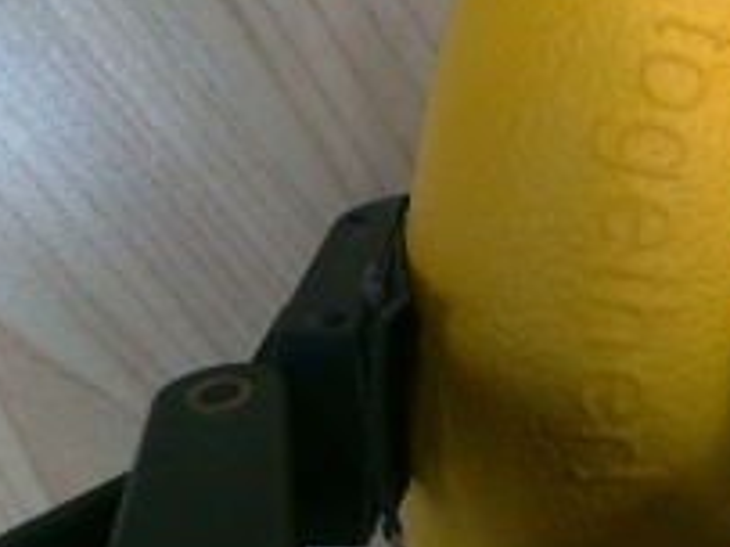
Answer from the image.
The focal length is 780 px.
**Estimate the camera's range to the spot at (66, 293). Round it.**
Approximately 12 cm.

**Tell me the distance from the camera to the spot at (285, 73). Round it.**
Approximately 11 cm.

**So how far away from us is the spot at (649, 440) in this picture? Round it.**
Approximately 7 cm.

